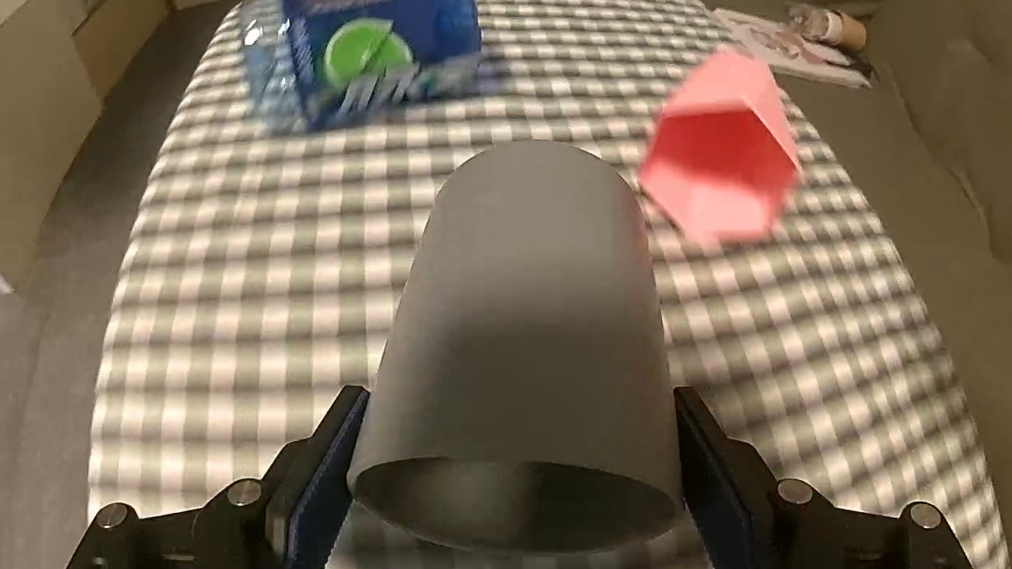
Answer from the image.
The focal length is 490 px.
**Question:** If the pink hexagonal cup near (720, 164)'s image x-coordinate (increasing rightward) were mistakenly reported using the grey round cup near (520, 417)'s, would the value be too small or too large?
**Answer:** Too small.

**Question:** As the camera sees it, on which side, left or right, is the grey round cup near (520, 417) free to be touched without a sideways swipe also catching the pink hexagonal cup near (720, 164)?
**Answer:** Left.

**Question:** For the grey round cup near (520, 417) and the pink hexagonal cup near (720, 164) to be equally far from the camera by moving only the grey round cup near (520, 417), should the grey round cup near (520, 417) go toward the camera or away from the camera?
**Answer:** Away from the camera.

